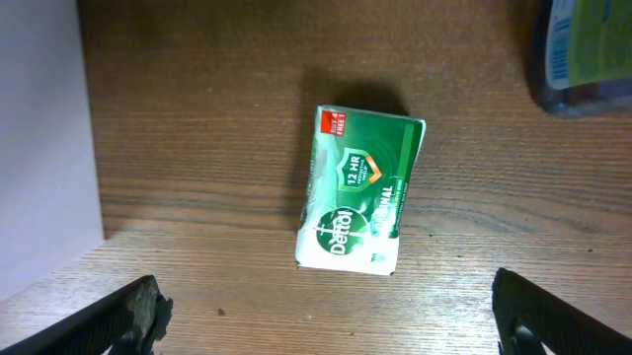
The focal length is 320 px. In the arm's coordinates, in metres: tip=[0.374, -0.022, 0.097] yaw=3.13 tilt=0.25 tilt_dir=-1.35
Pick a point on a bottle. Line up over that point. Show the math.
Bottle: at (580, 75)
Going straight down, the gripper lands at: (321, 219)
Error right in the picture ≈ 0.110 m
Error up in the picture ≈ 0.069 m
Picture right, in the arm's axes = (cos(yaw), sin(yaw)) = (cos(3.13), sin(3.13)) = (-1.000, 0.012)
Picture up, in the arm's axes = (-sin(yaw), cos(yaw)) = (-0.012, -1.000)
Move = error right × picture right + error up × picture up = 0.110 × (-1.000, 0.012) + 0.069 × (-0.012, -1.000) = (-0.111, -0.068) m
Target = tip + move = (0.374, -0.022) + (-0.111, -0.068) = (0.263, -0.090) m
Distance to move = √((-0.111)² + (-0.068)²) = 0.130 m
Lined up before the move (within 0.02 m)? 0.130 ≥ 0.02, so no
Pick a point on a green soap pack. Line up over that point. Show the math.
Green soap pack: at (367, 142)
Going straight down, the gripper lands at: (321, 219)
Error right in the picture ≈ 0.023 m
Error up in the picture ≈ 0.039 m
Picture right, in the arm's axes = (cos(yaw), sin(yaw)) = (cos(3.13), sin(3.13)) = (-1.000, 0.012)
Picture up, in the arm's axes = (-sin(yaw), cos(yaw)) = (-0.012, -1.000)
Move = error right × picture right + error up × picture up = 0.023 × (-1.000, 0.012) + 0.039 × (-0.012, -1.000) = (-0.023, -0.039) m
Target = tip + move = (0.374, -0.022) + (-0.023, -0.039) = (0.351, -0.061) m
Distance to move = √((-0.023)² + (-0.039)²) = 0.045 m
Lined up before the move (within 0.02 m)? 0.045 ≥ 0.02, so no
